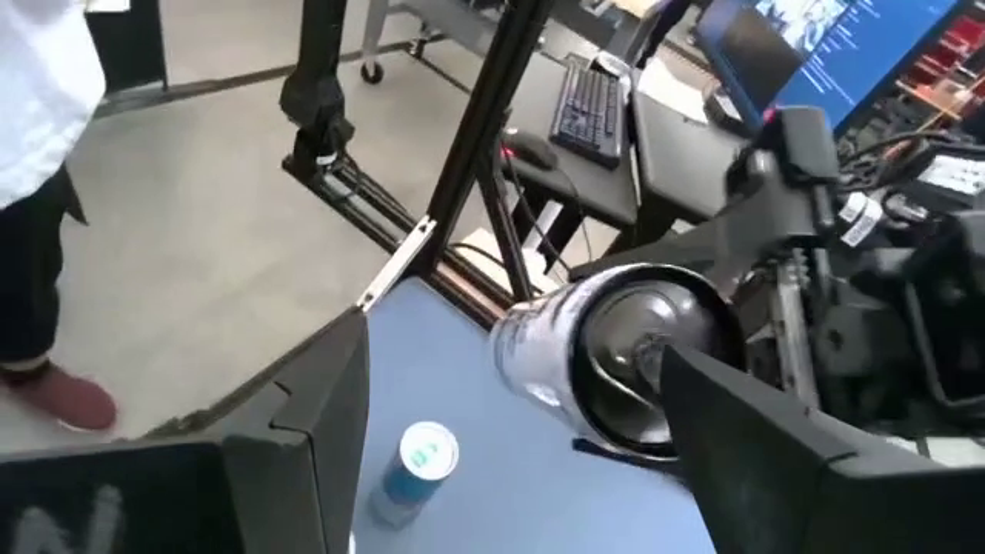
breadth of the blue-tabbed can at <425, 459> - 44 mm
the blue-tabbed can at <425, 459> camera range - 421 mm
